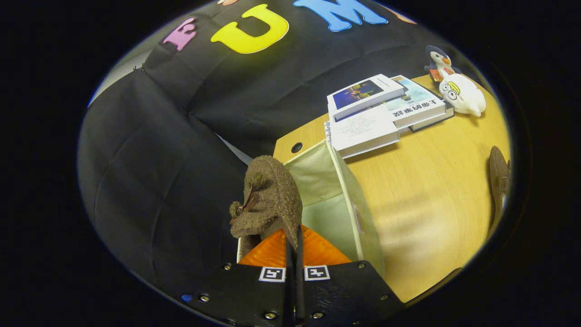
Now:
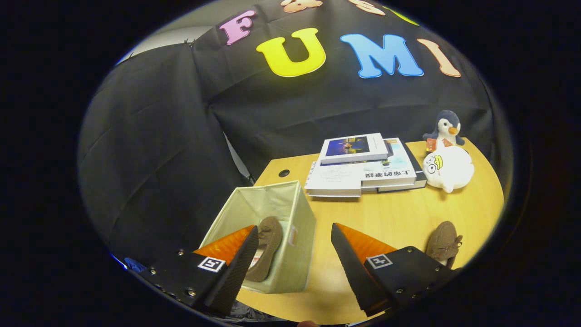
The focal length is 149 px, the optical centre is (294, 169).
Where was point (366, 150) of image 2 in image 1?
[379, 90]
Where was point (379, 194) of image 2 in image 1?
[415, 133]
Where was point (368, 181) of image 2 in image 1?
[400, 120]
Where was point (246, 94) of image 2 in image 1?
[220, 85]
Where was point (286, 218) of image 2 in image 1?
[324, 196]
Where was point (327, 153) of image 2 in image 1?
[338, 106]
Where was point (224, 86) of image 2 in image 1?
[194, 87]
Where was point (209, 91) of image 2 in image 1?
[181, 99]
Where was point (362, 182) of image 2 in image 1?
[394, 123]
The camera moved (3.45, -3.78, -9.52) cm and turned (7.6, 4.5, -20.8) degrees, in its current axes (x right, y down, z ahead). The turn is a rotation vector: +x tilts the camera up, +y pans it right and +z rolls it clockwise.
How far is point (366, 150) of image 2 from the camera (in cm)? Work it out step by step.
Same point in image 1: (379, 90)
Lens distortion: too large to triangulate
Estimated depth: about 44.2 cm
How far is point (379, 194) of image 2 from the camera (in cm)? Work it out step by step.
Same point in image 1: (415, 133)
Lens distortion: too large to triangulate
Estimated depth: about 38.4 cm
